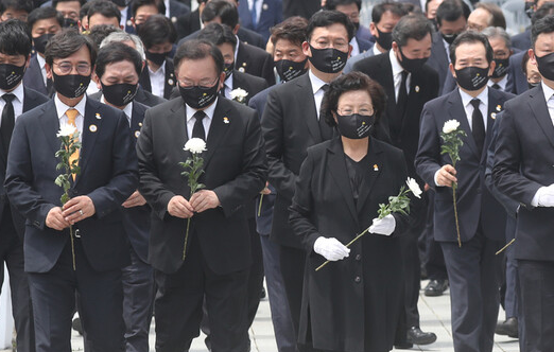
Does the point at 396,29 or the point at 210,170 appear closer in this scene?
the point at 210,170

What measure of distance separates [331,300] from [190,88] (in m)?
1.30

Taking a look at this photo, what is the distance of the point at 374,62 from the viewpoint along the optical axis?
20.3 metres

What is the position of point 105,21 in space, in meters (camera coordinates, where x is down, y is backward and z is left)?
(-1.10, -22.84, 1.22)

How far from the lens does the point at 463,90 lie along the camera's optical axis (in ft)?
62.9

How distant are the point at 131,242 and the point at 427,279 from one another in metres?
8.10

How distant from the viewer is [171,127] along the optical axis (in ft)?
53.0

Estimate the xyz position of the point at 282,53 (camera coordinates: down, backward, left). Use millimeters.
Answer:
(-759, -19888, -36)

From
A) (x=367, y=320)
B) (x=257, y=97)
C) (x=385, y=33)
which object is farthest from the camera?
(x=385, y=33)

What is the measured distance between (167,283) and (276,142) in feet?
5.70

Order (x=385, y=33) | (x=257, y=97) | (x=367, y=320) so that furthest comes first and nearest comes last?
1. (x=385, y=33)
2. (x=257, y=97)
3. (x=367, y=320)

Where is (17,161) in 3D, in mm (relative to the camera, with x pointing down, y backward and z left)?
(-71, -15879, 1280)

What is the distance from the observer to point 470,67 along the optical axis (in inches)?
735

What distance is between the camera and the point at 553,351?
617 inches

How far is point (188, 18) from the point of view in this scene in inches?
1072

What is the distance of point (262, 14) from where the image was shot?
1273 inches

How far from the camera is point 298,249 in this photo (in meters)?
17.2

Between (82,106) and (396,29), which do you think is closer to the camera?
(82,106)

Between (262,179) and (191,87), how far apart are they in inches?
24.8

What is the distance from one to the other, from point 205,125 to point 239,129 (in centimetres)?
17

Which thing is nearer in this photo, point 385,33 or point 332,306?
point 332,306

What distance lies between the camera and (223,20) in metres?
23.6

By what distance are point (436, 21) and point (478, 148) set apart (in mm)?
4877
